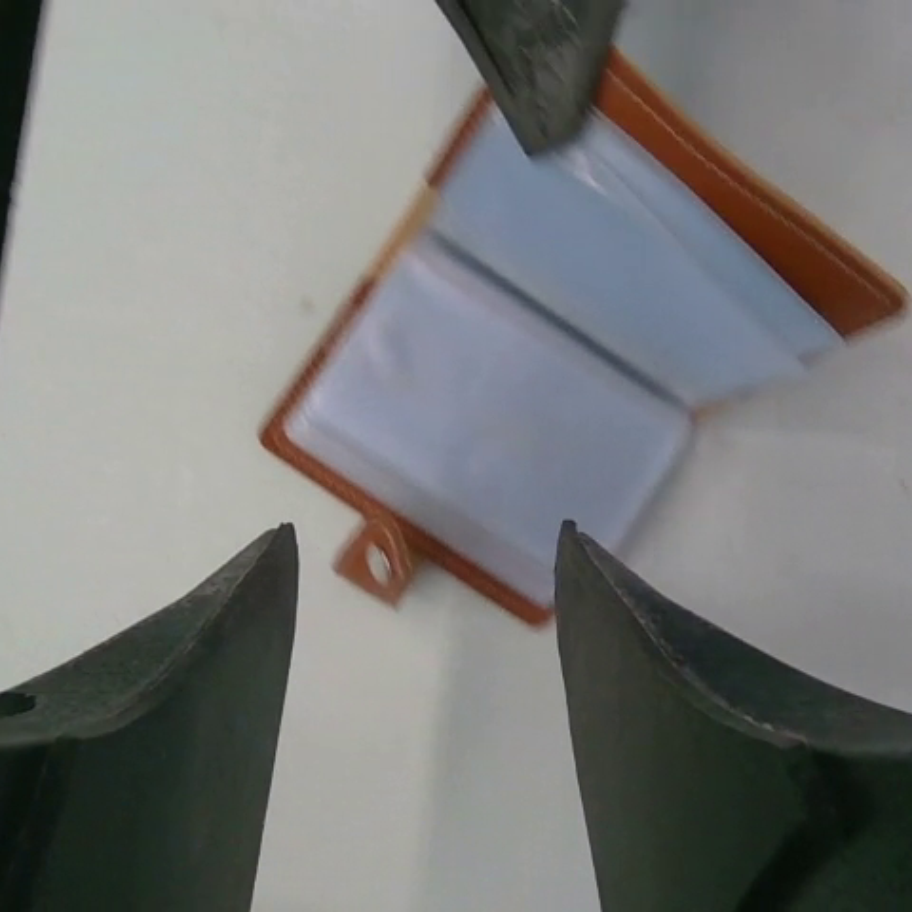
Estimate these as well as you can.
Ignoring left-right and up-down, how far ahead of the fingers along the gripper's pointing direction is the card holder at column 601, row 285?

Roughly 7.6 cm.

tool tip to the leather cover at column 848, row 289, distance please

My estimate: 10.7 cm.

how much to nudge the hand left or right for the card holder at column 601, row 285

Around 4.3 cm right.

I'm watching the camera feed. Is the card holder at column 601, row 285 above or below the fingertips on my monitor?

In the picture, the card holder at column 601, row 285 is above the fingertips.

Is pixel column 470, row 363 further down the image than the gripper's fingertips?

No.

